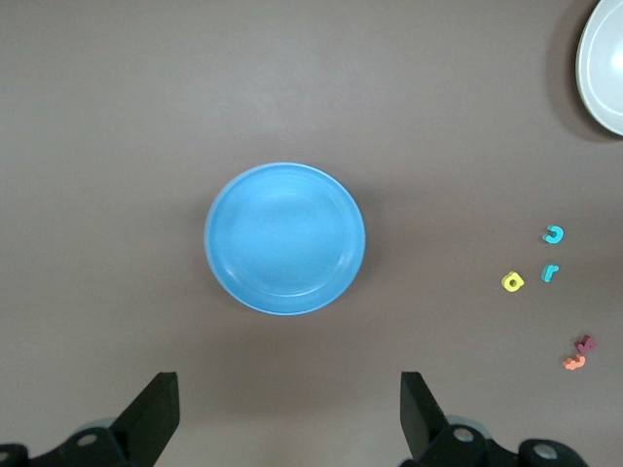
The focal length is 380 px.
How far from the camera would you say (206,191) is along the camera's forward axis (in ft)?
1.553

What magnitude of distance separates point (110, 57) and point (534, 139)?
52.8 cm

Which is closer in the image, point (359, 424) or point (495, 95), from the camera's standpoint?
point (495, 95)

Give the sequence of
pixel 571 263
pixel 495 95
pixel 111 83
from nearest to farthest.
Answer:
pixel 111 83
pixel 495 95
pixel 571 263

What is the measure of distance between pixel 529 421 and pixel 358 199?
1.490ft

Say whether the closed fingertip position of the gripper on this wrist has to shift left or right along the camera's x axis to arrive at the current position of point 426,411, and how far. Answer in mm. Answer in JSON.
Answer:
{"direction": "right", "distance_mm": 46}

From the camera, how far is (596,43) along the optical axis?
44.5cm

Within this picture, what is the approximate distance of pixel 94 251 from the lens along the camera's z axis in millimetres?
482

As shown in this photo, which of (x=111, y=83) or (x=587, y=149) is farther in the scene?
(x=587, y=149)

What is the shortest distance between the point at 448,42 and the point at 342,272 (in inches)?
12.18

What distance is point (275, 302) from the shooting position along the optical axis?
49.9 centimetres

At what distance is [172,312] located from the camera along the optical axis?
50.9 cm

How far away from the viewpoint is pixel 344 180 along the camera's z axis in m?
0.481

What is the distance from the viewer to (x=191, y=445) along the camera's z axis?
56.0 cm

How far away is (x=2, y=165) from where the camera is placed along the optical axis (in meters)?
0.450

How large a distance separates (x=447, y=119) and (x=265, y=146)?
0.230m

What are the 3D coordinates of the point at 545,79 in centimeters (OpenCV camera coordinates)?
(28.8, -19.8, 46.6)

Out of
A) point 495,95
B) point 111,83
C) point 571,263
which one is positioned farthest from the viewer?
point 571,263

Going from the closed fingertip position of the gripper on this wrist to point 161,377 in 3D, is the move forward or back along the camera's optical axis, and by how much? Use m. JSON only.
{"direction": "back", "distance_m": 0.018}

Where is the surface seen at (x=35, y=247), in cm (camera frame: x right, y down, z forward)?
(-35.6, 1.3, 47.6)

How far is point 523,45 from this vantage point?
454 millimetres

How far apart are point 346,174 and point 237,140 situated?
14.1 cm

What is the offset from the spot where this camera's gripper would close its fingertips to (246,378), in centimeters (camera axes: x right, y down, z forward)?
(-8.7, 14.1, 37.6)

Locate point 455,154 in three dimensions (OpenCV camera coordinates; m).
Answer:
(0.180, -0.107, 0.481)

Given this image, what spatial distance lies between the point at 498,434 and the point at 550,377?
121mm

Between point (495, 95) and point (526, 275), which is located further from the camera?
point (526, 275)

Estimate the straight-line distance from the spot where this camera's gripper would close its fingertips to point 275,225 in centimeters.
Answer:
33.3
